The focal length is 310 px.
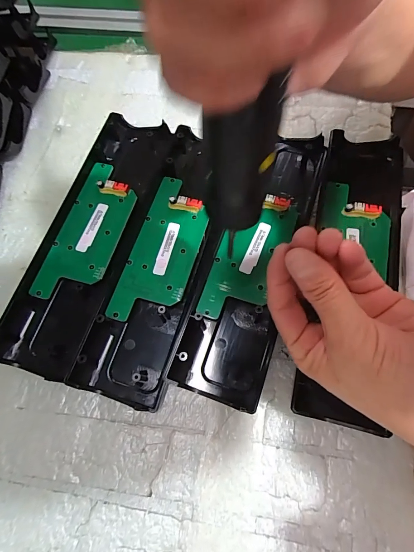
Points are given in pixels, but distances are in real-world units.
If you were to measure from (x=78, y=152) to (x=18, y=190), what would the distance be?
69 mm

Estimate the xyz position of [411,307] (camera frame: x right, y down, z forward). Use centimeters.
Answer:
(11.2, 1.7, 16.8)

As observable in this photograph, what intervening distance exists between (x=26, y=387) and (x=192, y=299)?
146 millimetres

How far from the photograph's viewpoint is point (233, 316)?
244 mm

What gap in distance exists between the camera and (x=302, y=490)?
20.3cm

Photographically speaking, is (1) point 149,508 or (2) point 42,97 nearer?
(1) point 149,508

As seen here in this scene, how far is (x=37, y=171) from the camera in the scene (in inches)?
12.25

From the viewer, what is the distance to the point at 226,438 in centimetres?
21.6

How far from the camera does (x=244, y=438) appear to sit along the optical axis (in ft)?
0.709

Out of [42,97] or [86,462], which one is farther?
[42,97]

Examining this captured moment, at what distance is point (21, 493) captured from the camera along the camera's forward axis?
0.210m

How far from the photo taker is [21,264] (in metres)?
0.273

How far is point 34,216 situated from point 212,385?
226mm

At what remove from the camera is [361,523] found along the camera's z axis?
194mm

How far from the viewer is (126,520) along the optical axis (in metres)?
0.201

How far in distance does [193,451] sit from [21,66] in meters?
0.416

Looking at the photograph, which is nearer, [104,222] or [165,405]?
[165,405]

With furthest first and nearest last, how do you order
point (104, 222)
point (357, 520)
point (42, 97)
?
point (42, 97), point (104, 222), point (357, 520)

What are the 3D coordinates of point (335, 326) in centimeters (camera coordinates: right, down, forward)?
(6.2, 2.4, 14.7)

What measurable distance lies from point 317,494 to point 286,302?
0.442ft

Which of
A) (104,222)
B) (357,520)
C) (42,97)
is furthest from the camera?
(42,97)

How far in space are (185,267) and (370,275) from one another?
0.137 metres

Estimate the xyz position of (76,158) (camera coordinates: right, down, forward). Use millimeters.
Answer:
(-132, -119, 311)
